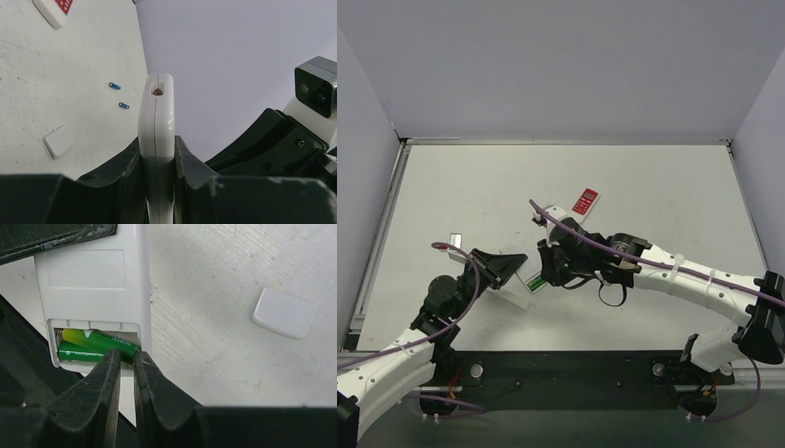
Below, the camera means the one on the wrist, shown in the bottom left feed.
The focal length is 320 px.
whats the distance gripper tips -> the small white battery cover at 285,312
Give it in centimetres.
19.7
